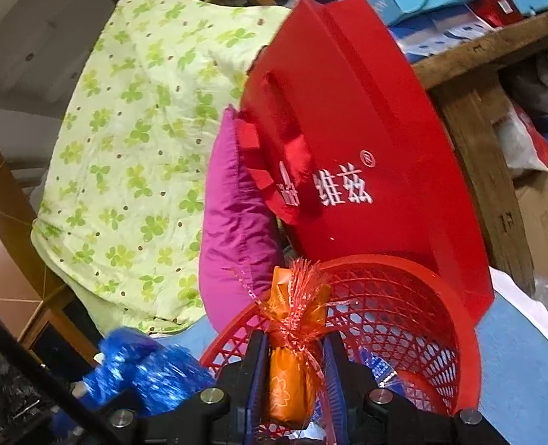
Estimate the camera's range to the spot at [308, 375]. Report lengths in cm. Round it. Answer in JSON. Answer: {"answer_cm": 10}
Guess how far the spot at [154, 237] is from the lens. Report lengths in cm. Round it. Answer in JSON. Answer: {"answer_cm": 112}
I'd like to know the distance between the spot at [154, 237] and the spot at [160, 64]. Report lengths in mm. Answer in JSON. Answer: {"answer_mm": 653}
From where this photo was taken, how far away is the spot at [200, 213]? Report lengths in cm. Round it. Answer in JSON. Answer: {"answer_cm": 110}
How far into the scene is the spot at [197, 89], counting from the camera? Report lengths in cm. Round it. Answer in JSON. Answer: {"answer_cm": 73}
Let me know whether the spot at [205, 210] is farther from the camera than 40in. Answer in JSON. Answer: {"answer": false}
